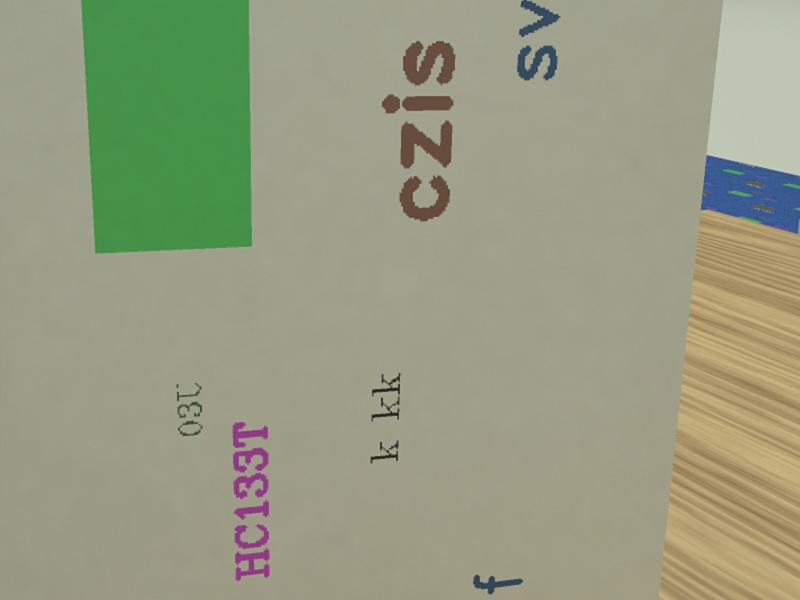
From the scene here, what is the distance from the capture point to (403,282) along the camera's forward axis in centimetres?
22.6

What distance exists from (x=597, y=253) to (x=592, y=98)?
0.104ft

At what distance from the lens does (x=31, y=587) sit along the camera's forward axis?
0.225 meters

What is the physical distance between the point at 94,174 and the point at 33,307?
2.7cm

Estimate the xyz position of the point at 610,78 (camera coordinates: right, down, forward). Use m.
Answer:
(0.041, -0.043, 0.225)

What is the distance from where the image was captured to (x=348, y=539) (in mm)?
240

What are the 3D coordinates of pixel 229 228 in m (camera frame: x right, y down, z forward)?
(-0.032, -0.013, 0.214)

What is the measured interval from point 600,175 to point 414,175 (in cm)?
3.9

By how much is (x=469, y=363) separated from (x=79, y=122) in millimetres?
90

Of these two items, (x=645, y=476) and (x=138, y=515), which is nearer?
(x=138, y=515)

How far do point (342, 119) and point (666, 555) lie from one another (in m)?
0.219

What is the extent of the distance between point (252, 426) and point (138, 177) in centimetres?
5.4

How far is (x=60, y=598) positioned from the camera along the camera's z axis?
0.744 feet

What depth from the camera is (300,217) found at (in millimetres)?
217

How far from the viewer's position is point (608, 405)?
0.813 feet

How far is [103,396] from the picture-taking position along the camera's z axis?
217mm

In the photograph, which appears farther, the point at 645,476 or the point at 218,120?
the point at 645,476

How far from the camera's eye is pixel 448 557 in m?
0.248

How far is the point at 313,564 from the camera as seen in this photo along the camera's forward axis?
24.0cm

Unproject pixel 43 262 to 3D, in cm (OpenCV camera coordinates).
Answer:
(-6.4, -0.7, 20.6)
